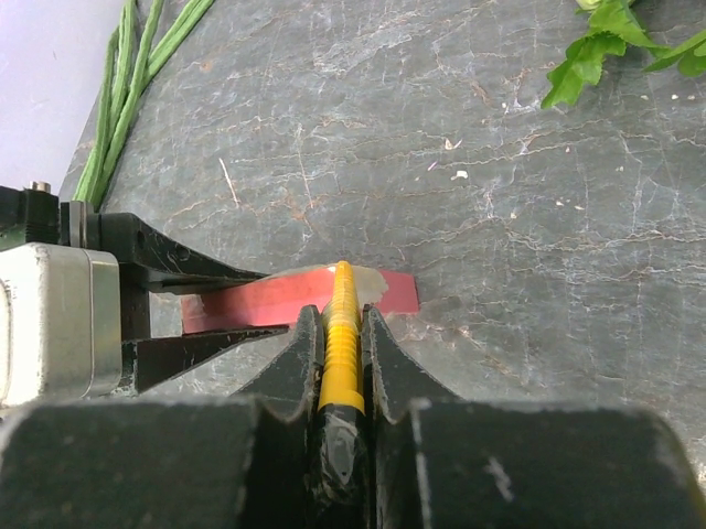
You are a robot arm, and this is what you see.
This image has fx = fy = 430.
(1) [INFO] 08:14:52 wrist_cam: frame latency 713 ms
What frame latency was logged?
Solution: The logged frame latency was 713 ms.
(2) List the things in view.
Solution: In view are two grippers, a yellow ridged tool, a flat red piece, long green stalks, green leaves and a grey stone surface.
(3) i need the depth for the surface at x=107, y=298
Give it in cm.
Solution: 12.4 cm.
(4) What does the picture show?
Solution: A robot gripper holds a yellow ridged tool over a grey, cracked-looking stone surface, while another gripper at the left holds a flat red piece, with some greenery near the edges.
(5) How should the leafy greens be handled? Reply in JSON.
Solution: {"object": "leafy greens", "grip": "gentle", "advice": "Hold by the stem and avoid crushing the leaves."}
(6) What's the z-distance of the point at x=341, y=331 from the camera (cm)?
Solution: 12.1 cm.
